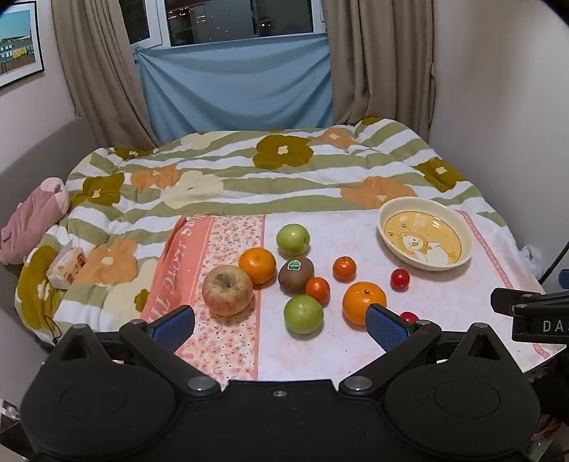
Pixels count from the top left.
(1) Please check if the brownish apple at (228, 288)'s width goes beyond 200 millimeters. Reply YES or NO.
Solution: NO.
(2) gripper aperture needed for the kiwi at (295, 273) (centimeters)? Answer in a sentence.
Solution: To grasp the kiwi at (295, 273), the gripper must open about 4.3 centimeters.
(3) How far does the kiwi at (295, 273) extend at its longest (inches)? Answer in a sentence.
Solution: The longest side of the kiwi at (295, 273) is approximately 2.4 inches.
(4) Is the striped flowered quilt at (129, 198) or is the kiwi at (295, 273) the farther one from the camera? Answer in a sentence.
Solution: When the striped flowered quilt at (129, 198) and the kiwi at (295, 273) are compared by camera distance, the farther is the striped flowered quilt.
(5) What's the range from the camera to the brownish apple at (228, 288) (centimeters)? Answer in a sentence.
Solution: The estimated depth of the brownish apple at (228, 288) from the camera is 35.4 centimeters.
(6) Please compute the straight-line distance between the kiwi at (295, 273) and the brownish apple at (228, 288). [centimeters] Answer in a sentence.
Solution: The actual distance between the kiwi at (295, 273) and the brownish apple at (228, 288) is close to 10.1 centimeters.
